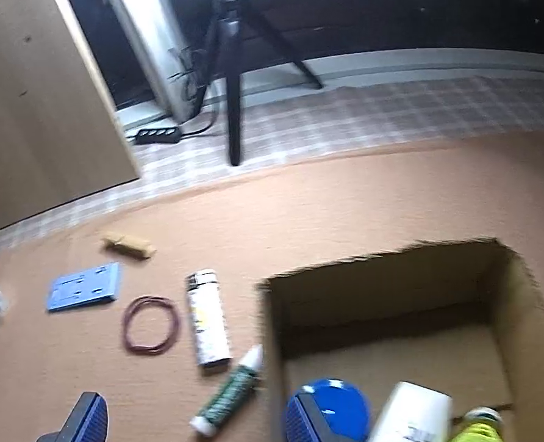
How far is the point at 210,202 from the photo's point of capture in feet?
1.181

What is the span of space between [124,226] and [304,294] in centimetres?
21.7

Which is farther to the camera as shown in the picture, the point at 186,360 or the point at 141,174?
the point at 141,174

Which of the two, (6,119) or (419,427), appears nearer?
(419,427)

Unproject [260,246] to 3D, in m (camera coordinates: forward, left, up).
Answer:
(0.312, 0.010, -0.021)

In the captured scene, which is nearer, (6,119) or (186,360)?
(186,360)

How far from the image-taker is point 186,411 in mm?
222

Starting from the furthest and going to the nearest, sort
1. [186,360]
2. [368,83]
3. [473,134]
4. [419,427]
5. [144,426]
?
1. [368,83]
2. [473,134]
3. [186,360]
4. [144,426]
5. [419,427]

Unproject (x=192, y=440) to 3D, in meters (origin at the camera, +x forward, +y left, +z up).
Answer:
(0.207, 0.047, -0.139)

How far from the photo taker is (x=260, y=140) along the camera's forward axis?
1.391 feet

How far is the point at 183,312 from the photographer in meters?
0.279

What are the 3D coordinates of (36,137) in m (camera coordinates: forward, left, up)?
(0.362, 0.257, 0.109)

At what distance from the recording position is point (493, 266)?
22.2 cm

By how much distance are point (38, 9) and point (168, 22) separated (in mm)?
159

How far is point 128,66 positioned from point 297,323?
426 mm

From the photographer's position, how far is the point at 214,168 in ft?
1.316

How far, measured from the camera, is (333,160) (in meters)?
0.376

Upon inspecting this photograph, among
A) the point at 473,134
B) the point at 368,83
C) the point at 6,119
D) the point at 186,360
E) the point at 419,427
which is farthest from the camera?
the point at 368,83

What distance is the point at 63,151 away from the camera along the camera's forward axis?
0.380 m

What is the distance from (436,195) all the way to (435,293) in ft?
0.401

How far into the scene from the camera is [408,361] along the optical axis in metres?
0.221

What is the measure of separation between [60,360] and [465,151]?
0.443 metres

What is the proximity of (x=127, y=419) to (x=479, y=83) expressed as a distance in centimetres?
59.8
